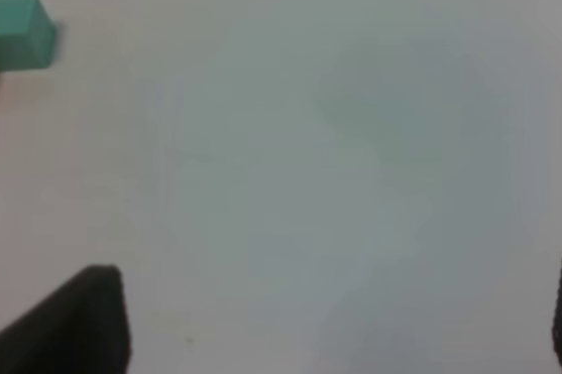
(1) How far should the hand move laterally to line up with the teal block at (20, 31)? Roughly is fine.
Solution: left by 20 centimeters
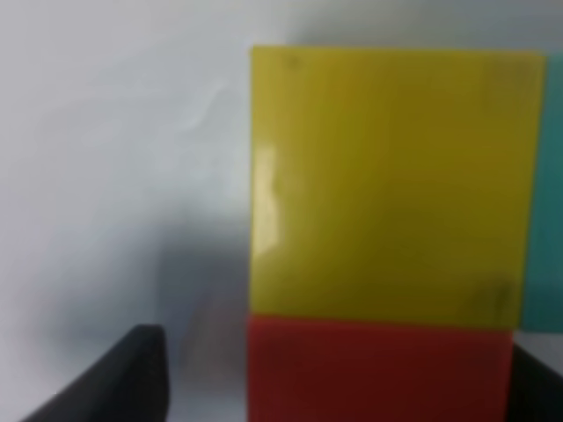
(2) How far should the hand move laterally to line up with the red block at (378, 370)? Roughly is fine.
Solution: right by 1 centimeter
